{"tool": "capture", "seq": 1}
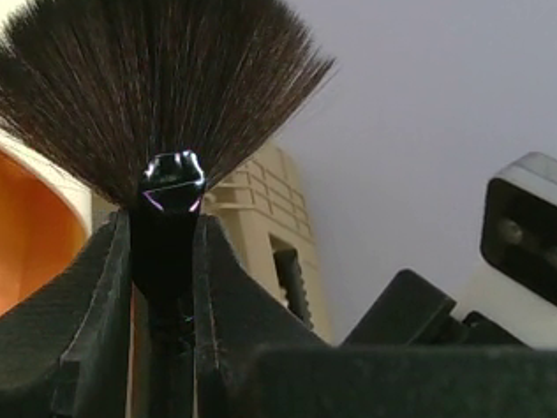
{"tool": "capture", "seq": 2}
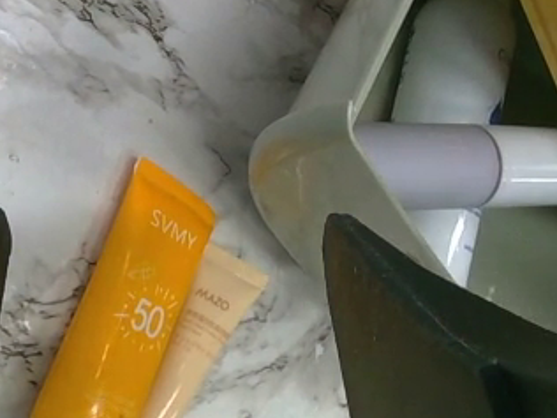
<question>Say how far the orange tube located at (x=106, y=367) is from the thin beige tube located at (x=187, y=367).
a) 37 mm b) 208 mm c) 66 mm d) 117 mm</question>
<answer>a) 37 mm</answer>
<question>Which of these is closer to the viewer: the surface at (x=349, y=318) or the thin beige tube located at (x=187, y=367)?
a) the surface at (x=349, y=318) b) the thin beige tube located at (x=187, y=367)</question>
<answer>a) the surface at (x=349, y=318)</answer>
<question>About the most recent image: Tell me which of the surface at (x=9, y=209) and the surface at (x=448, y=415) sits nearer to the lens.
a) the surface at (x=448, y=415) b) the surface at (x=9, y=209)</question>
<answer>a) the surface at (x=448, y=415)</answer>
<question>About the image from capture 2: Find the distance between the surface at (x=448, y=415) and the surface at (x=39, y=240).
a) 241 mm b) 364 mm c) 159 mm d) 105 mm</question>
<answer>c) 159 mm</answer>
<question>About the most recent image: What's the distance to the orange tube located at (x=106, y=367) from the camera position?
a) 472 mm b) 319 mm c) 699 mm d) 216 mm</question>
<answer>d) 216 mm</answer>
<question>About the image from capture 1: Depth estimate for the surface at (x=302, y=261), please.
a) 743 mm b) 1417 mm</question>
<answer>a) 743 mm</answer>
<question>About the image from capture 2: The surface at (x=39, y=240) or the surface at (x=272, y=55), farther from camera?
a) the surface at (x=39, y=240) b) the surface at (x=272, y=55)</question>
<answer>b) the surface at (x=272, y=55)</answer>
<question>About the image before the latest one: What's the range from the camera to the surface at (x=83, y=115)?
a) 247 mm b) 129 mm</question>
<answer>b) 129 mm</answer>
